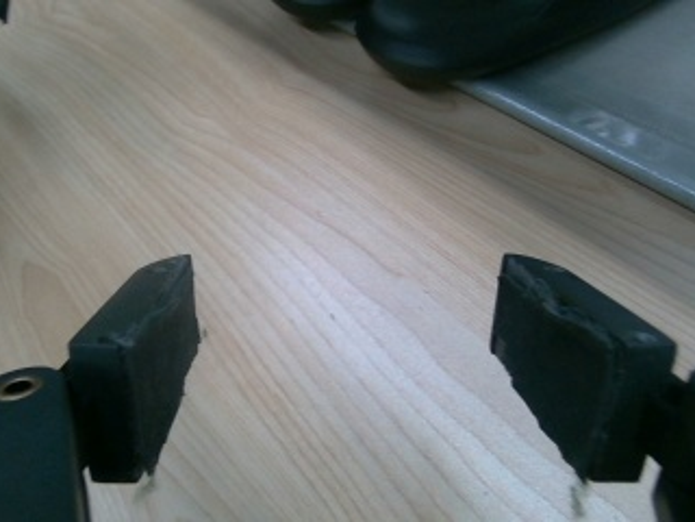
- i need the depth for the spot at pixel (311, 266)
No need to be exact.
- 217 millimetres
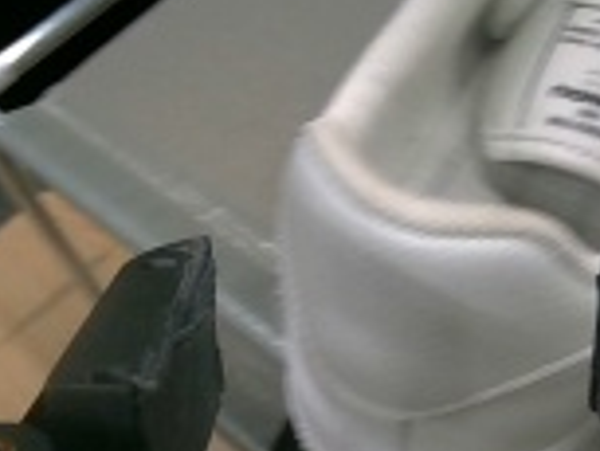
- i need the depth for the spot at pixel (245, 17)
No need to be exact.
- 339 millimetres
